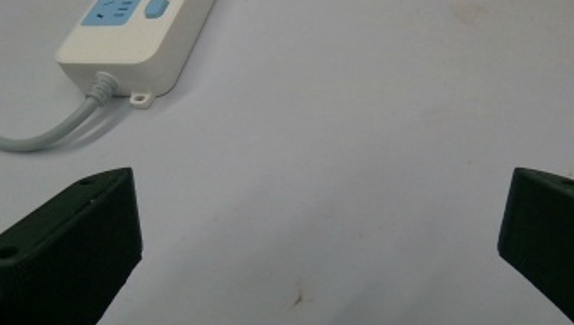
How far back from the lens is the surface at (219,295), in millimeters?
159

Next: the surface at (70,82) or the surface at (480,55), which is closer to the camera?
surface at (480,55)

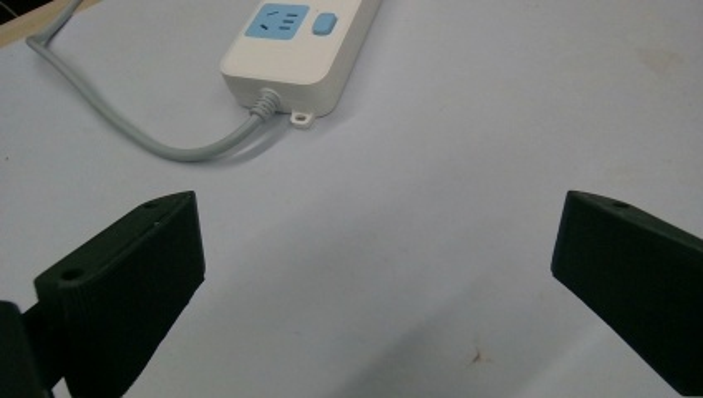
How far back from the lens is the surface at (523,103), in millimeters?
206

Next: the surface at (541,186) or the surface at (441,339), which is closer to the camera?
surface at (441,339)

